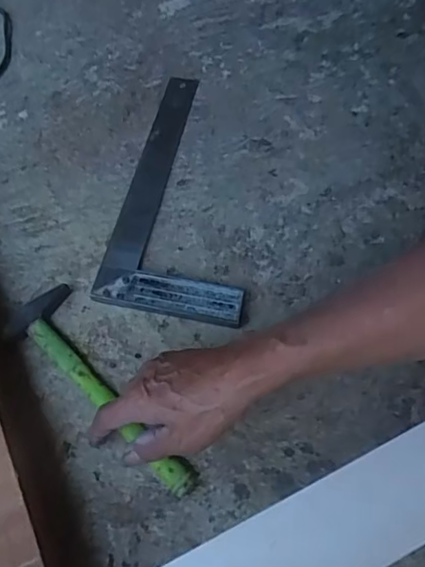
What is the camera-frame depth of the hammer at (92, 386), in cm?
48.3
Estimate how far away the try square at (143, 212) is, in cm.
60.2
